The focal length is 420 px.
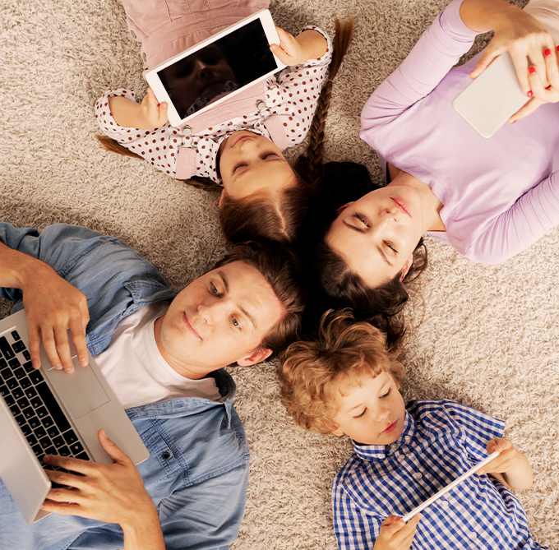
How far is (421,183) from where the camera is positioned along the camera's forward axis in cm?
117

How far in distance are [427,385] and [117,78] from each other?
132 centimetres

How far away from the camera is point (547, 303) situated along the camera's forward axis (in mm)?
1271

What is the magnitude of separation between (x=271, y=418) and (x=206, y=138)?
85 centimetres

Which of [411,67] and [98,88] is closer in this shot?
[411,67]

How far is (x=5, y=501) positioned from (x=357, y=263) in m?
0.98

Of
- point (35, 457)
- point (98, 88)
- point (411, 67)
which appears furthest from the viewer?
point (98, 88)

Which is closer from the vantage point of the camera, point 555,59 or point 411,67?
point 555,59

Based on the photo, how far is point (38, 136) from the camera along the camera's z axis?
4.09 feet

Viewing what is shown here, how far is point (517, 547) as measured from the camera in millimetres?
1125

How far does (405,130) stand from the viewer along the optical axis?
1.17 metres

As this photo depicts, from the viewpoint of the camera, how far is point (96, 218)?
4.15ft

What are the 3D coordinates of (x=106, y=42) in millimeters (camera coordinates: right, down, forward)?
(-518, -696, 1260)

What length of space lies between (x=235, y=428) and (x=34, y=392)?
0.51 metres

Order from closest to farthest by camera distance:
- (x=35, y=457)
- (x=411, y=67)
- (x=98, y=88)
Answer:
(x=35, y=457), (x=411, y=67), (x=98, y=88)

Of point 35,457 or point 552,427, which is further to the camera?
point 552,427

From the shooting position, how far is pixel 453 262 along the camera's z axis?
4.23ft

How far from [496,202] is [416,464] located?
0.72 m

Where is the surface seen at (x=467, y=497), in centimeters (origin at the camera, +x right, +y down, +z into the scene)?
(49, 58, 109)

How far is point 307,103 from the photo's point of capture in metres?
1.23

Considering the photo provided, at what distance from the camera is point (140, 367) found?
3.58ft

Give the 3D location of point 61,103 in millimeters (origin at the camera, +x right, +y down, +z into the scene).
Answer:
(-650, -512, 1255)

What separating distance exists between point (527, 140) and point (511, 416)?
2.59 ft
